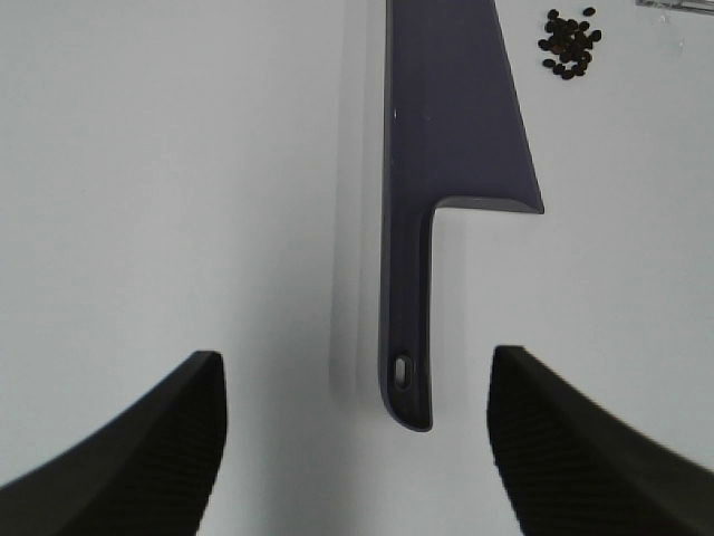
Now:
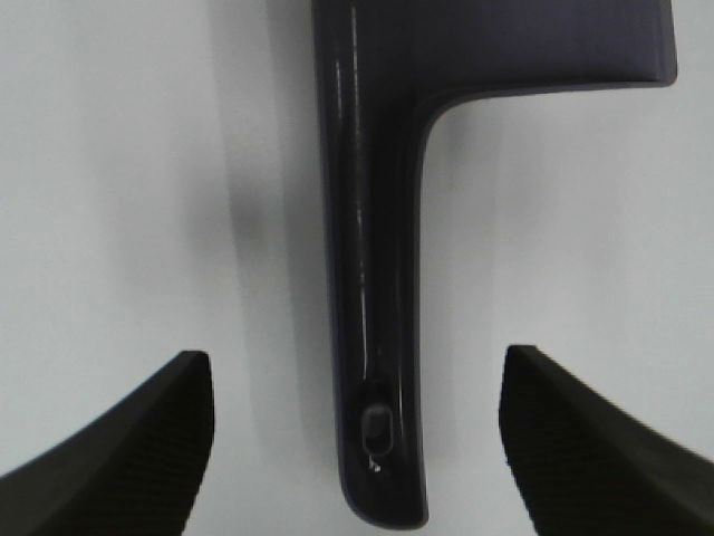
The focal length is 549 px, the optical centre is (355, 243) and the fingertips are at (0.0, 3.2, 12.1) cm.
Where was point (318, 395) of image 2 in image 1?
[366, 357]
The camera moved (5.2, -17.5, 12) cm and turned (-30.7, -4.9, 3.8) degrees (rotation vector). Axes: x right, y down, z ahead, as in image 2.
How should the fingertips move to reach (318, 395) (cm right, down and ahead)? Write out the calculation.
Match in image 1: (366, 357)
Lens distortion: small
Without the rotation = (366, 357) rotated by (30.7, 4.9, -3.8) degrees = (413, 51)
Shift in y = 51 - 395 = -344 px
Pixels from centre = 51 - 243 = -192 px
Depth = (focal length · move down - pixels from centre · move ahead) / shift = (549 · (-17.5) - (-192) · 12) / (-344) = (-9607.5 - (-2304)) / (-344) = -7303.5 / (-344) = 21.2 cm
Right of the camera = (x - centre x) · depth / focal length = (318 - 355) · 21.2 / 549 = -1.4 cm
Down from the camera = (y - centre y) · depth / focal length = (395 - 243) · 21.2 / 549 = 5.9 cm
Offset = (right, down, depth) - fingertips = (-1.4, 5.9, 21.2) - (0.0, 3.2, 12.1) = (-1.4, 2.7, 9.1) cm
Between the fingers? no
